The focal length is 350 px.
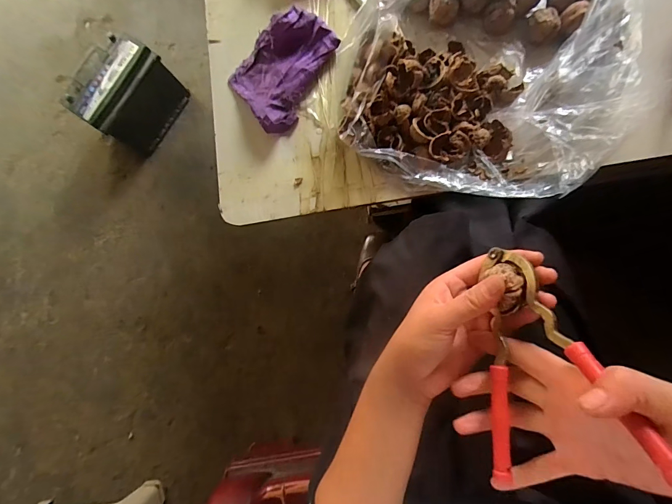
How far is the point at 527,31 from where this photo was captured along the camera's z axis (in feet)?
1.466

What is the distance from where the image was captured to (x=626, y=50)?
38.3 centimetres

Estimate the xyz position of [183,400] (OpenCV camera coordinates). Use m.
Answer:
(-0.387, 0.378, 0.900)

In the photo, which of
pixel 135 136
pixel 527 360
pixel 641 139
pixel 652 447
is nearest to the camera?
pixel 652 447

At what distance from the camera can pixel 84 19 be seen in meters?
1.007

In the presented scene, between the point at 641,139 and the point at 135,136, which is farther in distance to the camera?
the point at 135,136

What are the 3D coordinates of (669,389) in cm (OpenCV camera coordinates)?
(18.0, 7.4, 19.2)

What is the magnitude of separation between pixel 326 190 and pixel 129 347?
798mm

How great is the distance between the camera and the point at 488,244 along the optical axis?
0.368 metres

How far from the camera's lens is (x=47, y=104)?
1.000 meters

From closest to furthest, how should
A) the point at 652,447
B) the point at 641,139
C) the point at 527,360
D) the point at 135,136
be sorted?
the point at 652,447, the point at 527,360, the point at 641,139, the point at 135,136

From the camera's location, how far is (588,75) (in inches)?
15.33

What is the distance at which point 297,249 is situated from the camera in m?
0.903

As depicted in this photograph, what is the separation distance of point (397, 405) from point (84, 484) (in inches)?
42.36

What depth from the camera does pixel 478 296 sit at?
0.266m

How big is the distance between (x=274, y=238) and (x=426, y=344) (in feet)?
2.234

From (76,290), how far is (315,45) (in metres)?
0.908

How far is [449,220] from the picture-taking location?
1.204ft

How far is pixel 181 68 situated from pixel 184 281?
1.997 ft

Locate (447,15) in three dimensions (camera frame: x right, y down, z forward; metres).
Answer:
(0.135, -0.288, 0.432)

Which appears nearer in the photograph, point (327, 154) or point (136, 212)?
point (327, 154)

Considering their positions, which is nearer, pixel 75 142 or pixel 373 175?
pixel 373 175

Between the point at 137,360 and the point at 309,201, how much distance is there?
2.542ft
